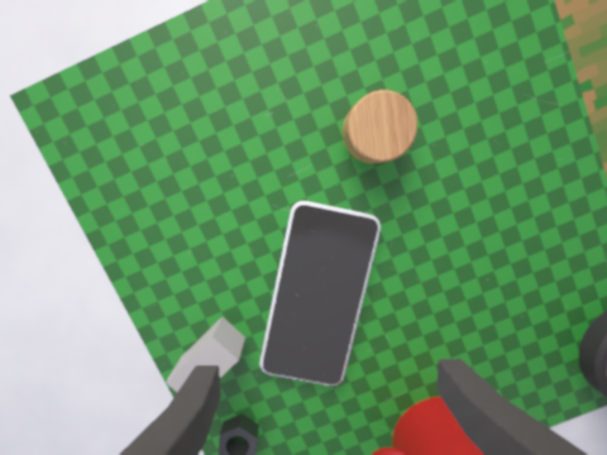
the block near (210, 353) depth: 10.2 inches
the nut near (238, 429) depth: 11.4 inches
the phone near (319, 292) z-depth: 11.2 inches
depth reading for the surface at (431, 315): 11.7 inches
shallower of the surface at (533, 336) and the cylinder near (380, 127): the cylinder near (380, 127)
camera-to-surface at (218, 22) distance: 10.1 inches
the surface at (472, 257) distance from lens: 11.5 inches
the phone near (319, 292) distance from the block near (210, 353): 3.8 inches
